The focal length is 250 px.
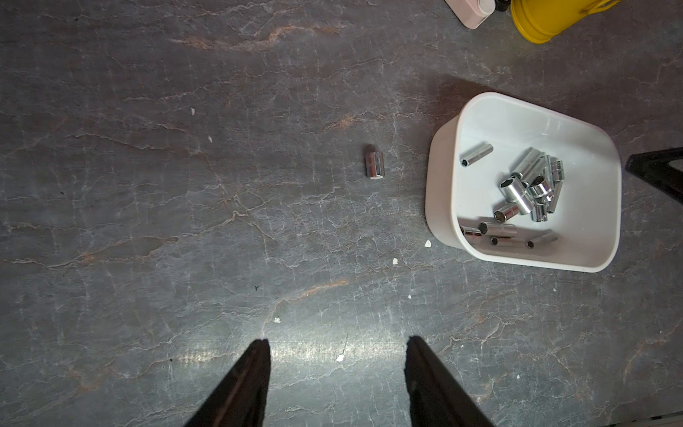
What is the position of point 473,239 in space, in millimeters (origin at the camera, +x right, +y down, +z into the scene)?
(160, 29, 308)

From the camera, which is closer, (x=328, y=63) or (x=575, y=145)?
(x=328, y=63)

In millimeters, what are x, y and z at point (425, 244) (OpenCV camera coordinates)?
(103, 35, 308)

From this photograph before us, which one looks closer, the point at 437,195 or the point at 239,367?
the point at 239,367

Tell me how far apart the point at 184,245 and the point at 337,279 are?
0.505 feet

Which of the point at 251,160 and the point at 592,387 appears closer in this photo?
the point at 251,160

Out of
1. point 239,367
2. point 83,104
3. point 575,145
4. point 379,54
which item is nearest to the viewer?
point 239,367

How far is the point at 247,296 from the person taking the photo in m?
0.248

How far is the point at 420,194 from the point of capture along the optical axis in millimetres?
308

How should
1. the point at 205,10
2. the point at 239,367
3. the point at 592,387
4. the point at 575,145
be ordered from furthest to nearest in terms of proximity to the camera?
the point at 592,387
the point at 575,145
the point at 205,10
the point at 239,367

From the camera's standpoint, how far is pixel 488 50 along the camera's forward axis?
0.345 m

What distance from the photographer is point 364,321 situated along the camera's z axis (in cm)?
28.2

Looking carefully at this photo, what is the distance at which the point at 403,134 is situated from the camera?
0.996 feet

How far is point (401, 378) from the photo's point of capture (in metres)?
0.293

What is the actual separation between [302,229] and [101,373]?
0.677 ft

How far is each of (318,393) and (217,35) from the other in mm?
360

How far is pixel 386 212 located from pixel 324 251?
0.084 metres

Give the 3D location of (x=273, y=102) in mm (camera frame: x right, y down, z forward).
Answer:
(-72, -110, 261)

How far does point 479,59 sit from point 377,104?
6.73 inches

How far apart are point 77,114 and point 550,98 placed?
573 millimetres

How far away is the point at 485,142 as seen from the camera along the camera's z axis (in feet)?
1.102

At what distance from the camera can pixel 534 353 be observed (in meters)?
0.352

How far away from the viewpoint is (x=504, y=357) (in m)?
0.337
